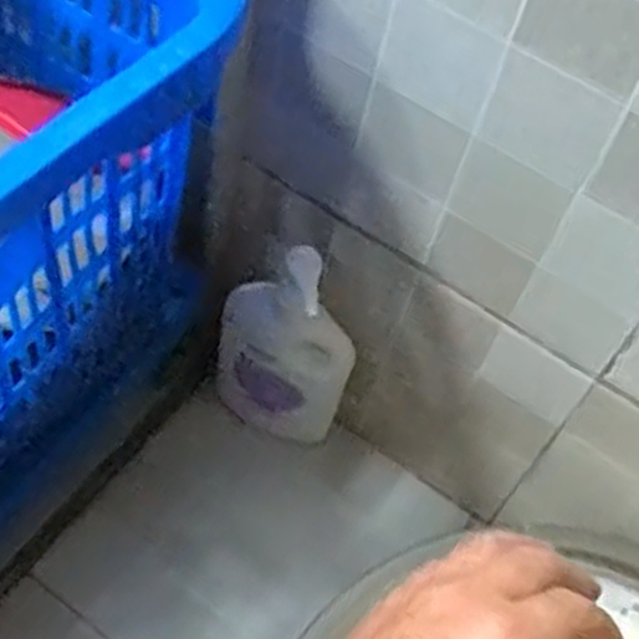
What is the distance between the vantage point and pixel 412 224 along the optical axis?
2.353 feet

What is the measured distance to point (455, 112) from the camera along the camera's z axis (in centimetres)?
62.0

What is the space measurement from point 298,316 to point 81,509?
0.878 feet

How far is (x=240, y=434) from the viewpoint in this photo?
0.942 metres

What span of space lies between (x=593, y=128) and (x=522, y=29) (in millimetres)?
71

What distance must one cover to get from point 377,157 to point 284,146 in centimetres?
9.3

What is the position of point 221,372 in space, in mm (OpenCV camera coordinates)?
(-91, 49, 926)

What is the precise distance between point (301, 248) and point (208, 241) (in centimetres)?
8.6

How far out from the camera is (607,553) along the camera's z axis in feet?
2.618

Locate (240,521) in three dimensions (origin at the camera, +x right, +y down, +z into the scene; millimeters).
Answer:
(-72, 183, 907)

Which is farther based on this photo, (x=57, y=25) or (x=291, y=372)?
(x=291, y=372)

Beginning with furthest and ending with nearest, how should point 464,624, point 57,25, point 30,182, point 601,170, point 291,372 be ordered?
point 291,372
point 57,25
point 601,170
point 30,182
point 464,624

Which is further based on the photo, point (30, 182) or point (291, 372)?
point (291, 372)

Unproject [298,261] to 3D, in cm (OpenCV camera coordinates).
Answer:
(-1.7, -4.7, 79.8)

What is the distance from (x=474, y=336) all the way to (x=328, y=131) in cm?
19.2

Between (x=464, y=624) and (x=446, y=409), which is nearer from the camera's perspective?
(x=464, y=624)

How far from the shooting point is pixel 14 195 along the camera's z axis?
45.5 centimetres

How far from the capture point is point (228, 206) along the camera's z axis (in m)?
0.811

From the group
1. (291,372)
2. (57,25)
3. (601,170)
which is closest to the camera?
(601,170)

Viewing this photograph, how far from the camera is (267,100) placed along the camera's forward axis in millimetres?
730

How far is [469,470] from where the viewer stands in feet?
2.962

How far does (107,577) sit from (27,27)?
1.521 feet

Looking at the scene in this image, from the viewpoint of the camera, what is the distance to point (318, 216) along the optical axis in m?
0.785
